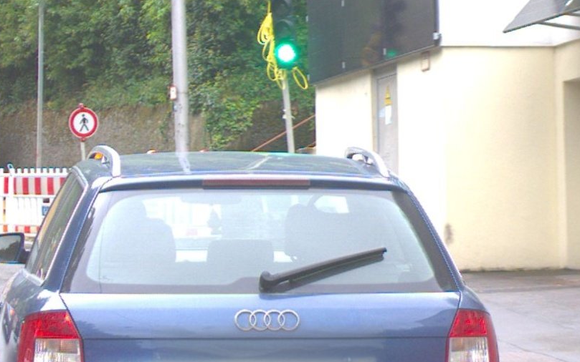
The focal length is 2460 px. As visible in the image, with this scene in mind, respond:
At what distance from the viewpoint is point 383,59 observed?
28.7m

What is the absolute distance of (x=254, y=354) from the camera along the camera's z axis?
7.17m

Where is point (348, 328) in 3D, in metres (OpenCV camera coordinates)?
(0.17, 0.43, 7.22)

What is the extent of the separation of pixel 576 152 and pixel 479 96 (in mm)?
1218

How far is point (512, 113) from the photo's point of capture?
2627 cm

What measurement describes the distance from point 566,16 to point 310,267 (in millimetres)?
19320

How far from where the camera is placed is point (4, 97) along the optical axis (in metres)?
44.5

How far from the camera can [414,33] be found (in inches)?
1088

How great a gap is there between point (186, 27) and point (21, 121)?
8.56 metres

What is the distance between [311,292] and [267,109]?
96.2 feet

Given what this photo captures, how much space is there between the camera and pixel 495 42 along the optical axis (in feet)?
86.1

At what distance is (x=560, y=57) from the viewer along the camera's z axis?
2643 cm

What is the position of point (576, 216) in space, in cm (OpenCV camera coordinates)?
(307, 38, 2637)

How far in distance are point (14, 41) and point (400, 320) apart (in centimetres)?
3941

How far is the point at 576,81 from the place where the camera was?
26.4 m

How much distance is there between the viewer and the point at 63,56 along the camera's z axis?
42494 millimetres

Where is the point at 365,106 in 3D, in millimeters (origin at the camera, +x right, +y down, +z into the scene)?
(922, -902, 29990)

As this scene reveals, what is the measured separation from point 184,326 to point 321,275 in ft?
1.95
